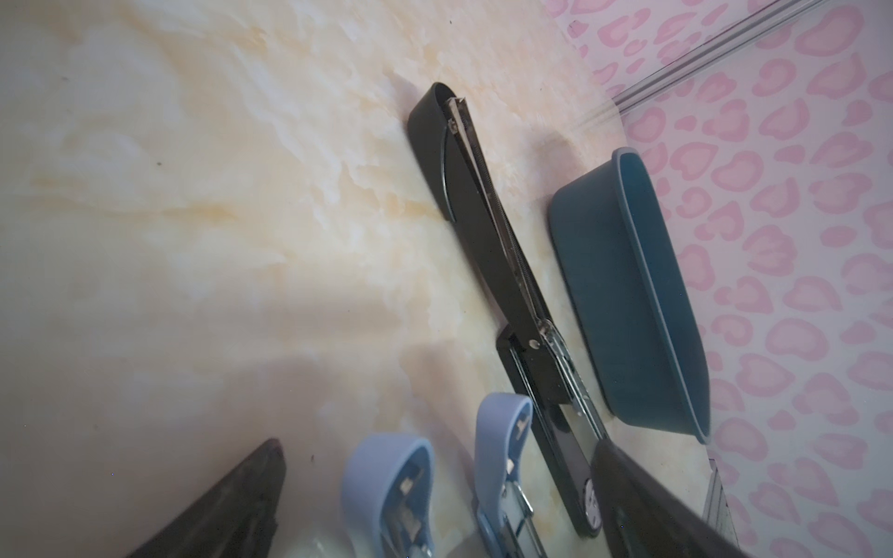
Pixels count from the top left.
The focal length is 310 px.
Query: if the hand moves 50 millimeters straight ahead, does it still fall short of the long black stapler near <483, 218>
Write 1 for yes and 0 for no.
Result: 1
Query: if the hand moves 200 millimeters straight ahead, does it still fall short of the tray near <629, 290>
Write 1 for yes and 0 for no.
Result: 0
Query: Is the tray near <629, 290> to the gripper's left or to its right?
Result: right
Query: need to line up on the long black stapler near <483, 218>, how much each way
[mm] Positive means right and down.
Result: 29, -38
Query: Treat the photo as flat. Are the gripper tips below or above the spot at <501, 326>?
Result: below
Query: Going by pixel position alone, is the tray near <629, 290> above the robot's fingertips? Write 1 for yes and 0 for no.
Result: 1
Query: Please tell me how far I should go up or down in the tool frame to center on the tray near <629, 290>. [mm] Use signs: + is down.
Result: 28
